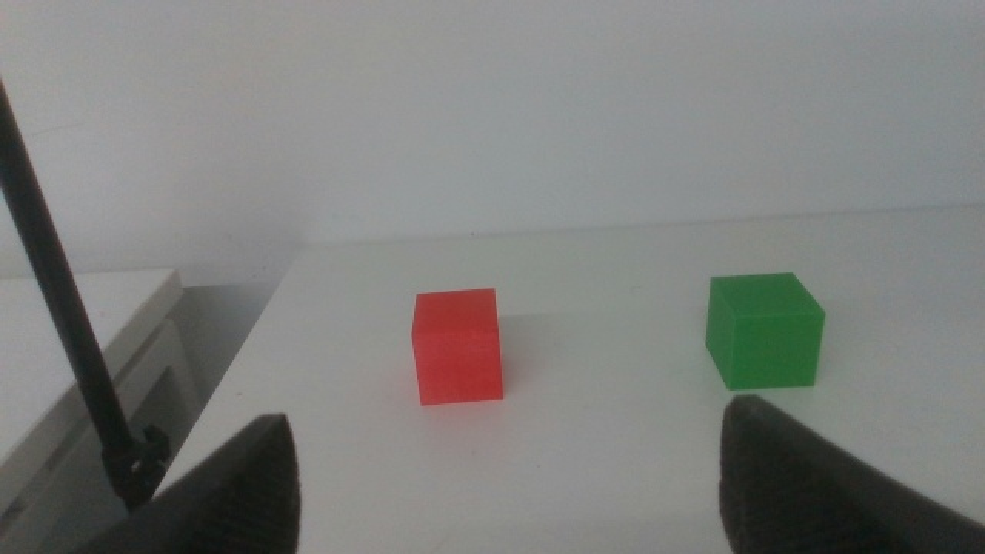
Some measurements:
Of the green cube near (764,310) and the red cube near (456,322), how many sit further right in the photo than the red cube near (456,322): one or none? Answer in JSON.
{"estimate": "one"}
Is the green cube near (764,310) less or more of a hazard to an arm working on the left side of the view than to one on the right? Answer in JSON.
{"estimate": "less"}
